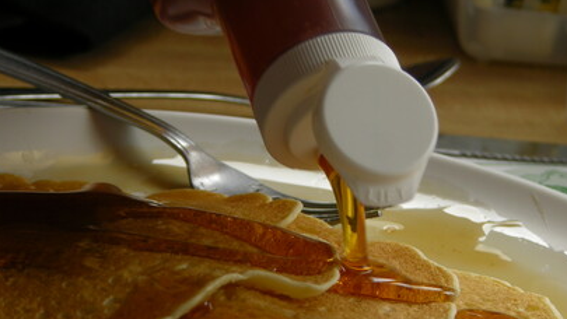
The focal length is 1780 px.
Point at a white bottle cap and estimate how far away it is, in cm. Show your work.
Position in the image: (349, 115)
Edge pixels: (272, 65), (424, 165)
Size in pixels = √((424 − 272)² + (165 − 65)²) = 182 px
Actual size ≈ 4.3 cm
Distance from the camera = focal length × actual size / size in pixels = 1780 × 4.3 / 182 = 42.1 cm
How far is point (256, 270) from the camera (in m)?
0.433
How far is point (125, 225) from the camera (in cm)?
46.8
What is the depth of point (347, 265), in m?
0.460
